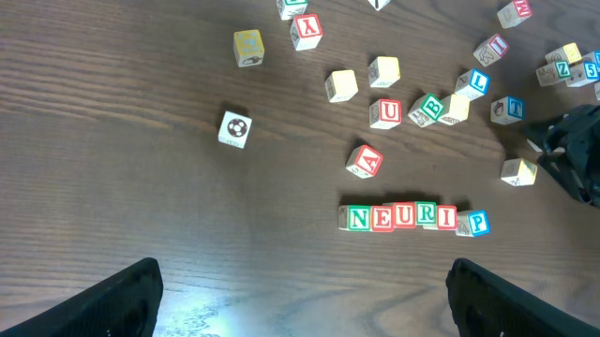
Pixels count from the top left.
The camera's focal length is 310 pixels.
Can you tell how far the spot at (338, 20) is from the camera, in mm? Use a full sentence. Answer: The image puts the spot at (338, 20) at a depth of 423 mm.
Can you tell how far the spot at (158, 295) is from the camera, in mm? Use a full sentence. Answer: The image puts the spot at (158, 295) at a depth of 97 mm.
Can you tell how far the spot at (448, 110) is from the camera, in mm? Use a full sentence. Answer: The image puts the spot at (448, 110) at a depth of 411 mm.
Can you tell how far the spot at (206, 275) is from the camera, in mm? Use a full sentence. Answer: The image puts the spot at (206, 275) at a depth of 335 mm.
